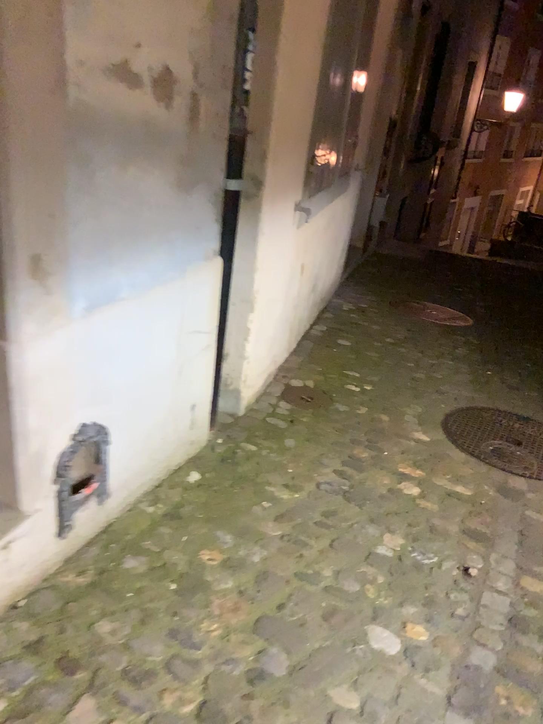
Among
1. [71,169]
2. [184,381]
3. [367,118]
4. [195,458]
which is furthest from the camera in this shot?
[367,118]

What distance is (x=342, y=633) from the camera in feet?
5.40

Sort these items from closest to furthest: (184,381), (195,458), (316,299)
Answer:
(184,381)
(195,458)
(316,299)

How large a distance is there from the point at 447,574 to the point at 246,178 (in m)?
1.56

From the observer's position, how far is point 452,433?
2992 mm

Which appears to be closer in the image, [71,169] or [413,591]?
[71,169]

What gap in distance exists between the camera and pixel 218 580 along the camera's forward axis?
1756 mm

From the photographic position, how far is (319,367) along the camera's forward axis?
3.49m

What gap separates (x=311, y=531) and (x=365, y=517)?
248 mm

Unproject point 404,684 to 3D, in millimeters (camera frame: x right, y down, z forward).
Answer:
(342, 842, 1529)

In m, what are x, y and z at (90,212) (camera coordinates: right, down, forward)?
(-0.44, -0.35, 1.47)

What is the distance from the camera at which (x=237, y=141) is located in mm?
2076

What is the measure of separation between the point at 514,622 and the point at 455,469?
0.90m

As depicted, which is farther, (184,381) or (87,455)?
(184,381)

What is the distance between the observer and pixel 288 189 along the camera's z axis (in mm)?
2762

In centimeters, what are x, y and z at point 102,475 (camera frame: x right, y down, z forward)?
(-52, 37, 183)

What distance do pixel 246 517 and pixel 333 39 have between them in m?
2.29

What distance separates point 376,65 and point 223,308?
2.86 metres

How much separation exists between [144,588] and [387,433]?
5.00 ft

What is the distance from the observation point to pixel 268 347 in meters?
3.12

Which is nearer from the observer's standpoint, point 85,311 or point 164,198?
point 85,311

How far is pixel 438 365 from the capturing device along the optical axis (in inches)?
153

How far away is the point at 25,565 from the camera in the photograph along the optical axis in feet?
5.26
